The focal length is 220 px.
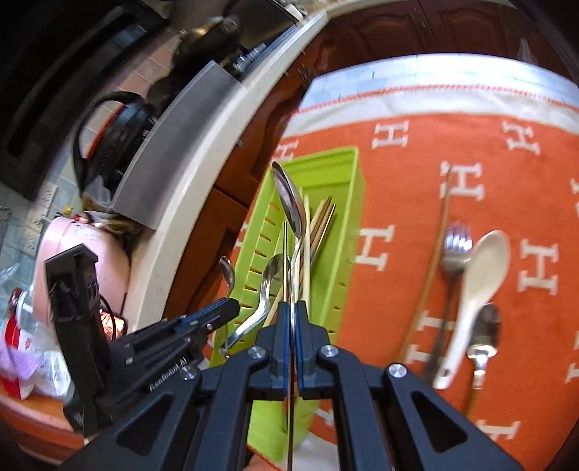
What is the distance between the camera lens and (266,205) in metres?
0.260

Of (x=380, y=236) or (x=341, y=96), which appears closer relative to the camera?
(x=380, y=236)

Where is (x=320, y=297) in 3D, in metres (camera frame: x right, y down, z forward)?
(0.030, 0.047, 0.213)

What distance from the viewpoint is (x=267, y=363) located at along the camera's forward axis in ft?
0.249

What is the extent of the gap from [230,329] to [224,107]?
39.9 centimetres

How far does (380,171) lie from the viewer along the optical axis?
0.221 metres

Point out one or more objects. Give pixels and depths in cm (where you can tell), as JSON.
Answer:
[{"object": "tray", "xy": [347, 232], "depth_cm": 17.7}, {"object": "small metal spoon", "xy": [485, 333]}, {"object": "single thin chopstick", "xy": [431, 275], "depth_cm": 15.7}, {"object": "white ceramic spoon", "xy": [478, 275], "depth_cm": 12.2}, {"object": "fork", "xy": [456, 246], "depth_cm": 13.7}, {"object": "orange cloth", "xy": [416, 145], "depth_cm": 20.1}]

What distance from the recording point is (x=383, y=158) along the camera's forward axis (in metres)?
0.224

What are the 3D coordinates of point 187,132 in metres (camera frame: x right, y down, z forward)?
(-0.180, -0.206, 0.321)

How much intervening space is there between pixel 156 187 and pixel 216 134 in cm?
12.9

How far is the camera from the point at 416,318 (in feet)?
0.501

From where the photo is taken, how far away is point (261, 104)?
1.230 feet

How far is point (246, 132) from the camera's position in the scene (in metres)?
0.367

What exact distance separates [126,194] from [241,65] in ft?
1.634

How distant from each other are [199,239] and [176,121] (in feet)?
0.704

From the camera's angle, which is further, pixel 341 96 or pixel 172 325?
pixel 341 96

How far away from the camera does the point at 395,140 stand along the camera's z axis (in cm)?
22.1

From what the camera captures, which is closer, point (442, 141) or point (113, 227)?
point (442, 141)
